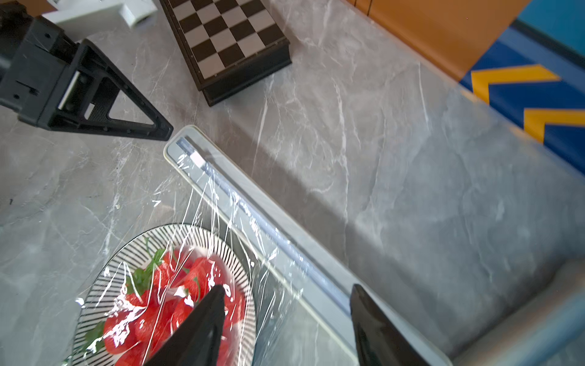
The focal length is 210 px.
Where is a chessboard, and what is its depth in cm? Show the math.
Location: (232, 41)
Edges: (183, 54), (270, 15)
Size in the image = sqrt((270 - 183)^2 + (54 - 15)^2) = 95 px
Real size ≈ 15.8 cm
Distance = focal length * real size / size in the image = 210 * 15.8 / 95 = 34.9 cm
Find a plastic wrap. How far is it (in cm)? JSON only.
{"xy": [226, 247], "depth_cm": 24.5}
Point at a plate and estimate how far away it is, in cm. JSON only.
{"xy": [131, 258], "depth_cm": 24.9}
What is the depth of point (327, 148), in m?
0.304
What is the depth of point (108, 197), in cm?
31.6
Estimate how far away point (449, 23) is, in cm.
30.2
